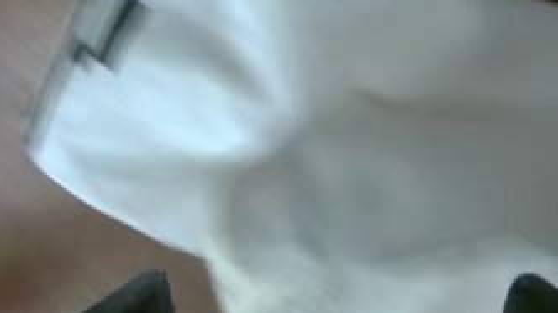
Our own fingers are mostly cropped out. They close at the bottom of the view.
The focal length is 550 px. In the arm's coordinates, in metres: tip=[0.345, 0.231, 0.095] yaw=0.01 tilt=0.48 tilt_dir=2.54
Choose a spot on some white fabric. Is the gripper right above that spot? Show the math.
White fabric: pixel (363, 125)
Going straight down, the gripper lands at: (412, 209)
Error right in the picture ≈ -0.014 m
Error up in the picture ≈ 0.020 m
Picture right, in the arm's axes = (cos(yaw), sin(yaw)) = (cos(0.01), sin(0.01)) = (1.000, 0.010)
Picture up, in the arm's axes = (-sin(yaw), cos(yaw)) = (-0.010, 1.000)
Move = error right × picture right + error up × picture up = -0.014 × (1.000, 0.010) + 0.020 × (-0.010, 1.000) = (-0.014, 0.020) m
Target = tip + move = (0.345, 0.231) + (-0.014, 0.020) = (0.331, 0.251) m
Length of the move = √((-0.014)² + 0.020²) = 0.024 m
Lined up (within 0.02 m)? 0.024 ≥ 0.02, so no
